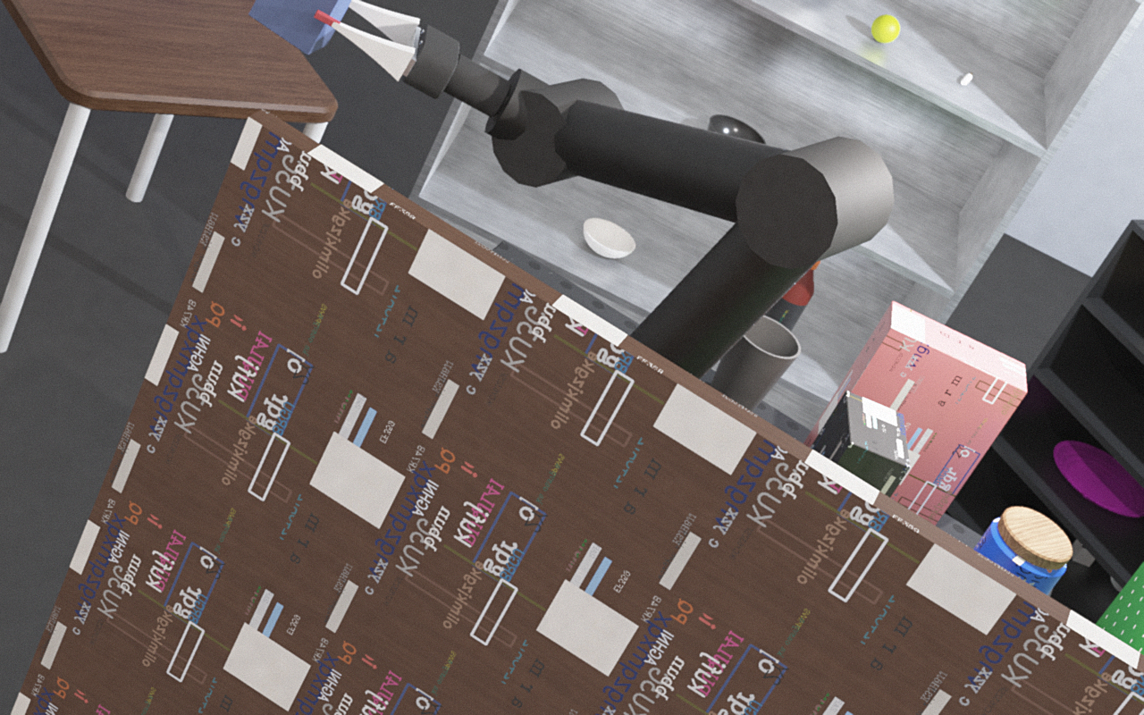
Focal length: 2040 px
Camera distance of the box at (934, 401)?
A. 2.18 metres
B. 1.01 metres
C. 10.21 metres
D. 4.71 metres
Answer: A
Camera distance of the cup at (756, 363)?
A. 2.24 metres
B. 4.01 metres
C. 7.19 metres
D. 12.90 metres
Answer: A
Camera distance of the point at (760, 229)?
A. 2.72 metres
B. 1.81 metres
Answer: B
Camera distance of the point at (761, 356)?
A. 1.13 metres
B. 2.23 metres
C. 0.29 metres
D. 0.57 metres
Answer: B
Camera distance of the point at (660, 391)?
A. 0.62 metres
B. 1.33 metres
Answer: B
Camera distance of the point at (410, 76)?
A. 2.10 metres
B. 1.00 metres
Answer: A
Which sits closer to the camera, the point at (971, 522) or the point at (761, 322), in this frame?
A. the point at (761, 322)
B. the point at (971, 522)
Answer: A
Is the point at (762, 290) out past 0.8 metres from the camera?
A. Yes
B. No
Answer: A
